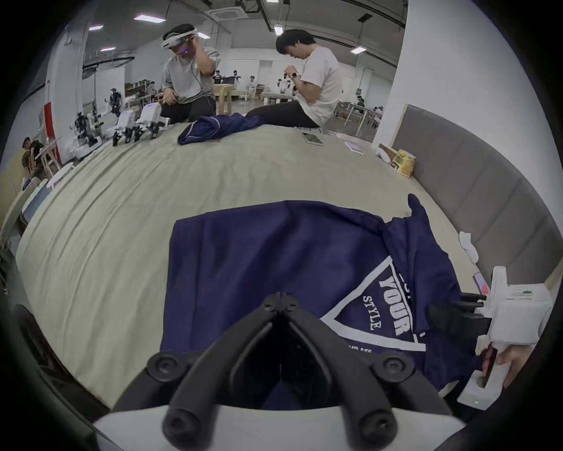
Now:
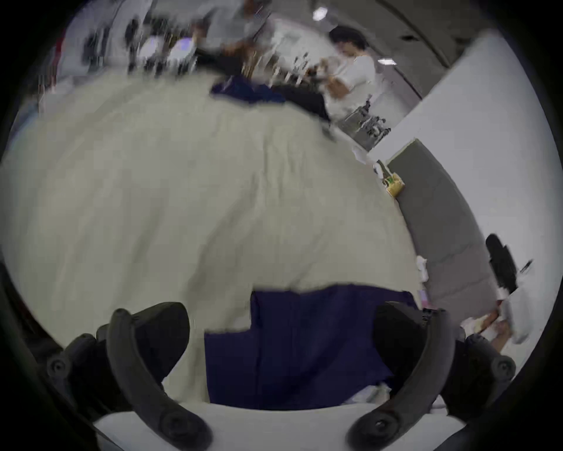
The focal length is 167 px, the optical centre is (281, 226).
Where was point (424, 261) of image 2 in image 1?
[468, 236]
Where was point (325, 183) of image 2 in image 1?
[305, 188]
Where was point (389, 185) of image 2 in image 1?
[399, 165]
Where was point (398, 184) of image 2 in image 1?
[408, 160]
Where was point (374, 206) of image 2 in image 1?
[386, 194]
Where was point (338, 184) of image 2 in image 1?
[326, 183]
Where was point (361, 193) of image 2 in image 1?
[363, 184]
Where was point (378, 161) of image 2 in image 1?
[380, 146]
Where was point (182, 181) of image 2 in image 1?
[138, 231]
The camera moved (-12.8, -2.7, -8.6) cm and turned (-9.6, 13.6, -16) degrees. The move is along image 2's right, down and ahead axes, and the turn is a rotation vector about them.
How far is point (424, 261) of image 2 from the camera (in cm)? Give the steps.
In image 1: (468, 236)
Lens distortion: too large to triangulate
Depth by eye ~ 60.9 cm
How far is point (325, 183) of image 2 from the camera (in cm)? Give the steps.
In image 1: (305, 188)
Lens distortion: small
Without the rotation = (305, 188) rotated by (9.6, -13.6, 16) degrees = (280, 161)
Parallax in x = 280 - 325 = -45 px
Pixels from centre = 280 - 281 = -1 px
Depth = (focal length * move right - pixels from centre * move ahead) / parallax = (167 * (-12.8) - (-1) * (-8.6)) / (-45) = (-2137.6 - 8.6) / (-45) = -2146.2 / (-45) = 47.7 cm
